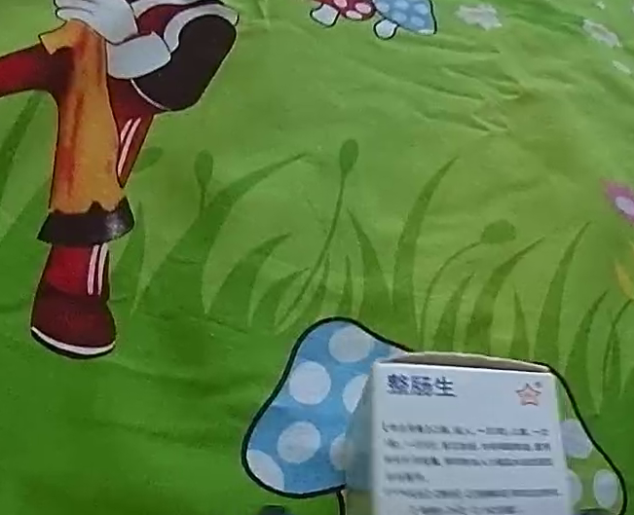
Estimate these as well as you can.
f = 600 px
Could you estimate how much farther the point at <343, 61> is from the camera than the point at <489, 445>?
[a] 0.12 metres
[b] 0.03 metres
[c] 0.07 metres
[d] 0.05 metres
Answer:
[a]
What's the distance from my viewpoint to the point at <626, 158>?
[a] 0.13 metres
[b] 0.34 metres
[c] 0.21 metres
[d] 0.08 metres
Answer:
[c]
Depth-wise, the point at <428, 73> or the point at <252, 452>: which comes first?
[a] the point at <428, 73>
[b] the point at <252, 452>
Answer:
[b]
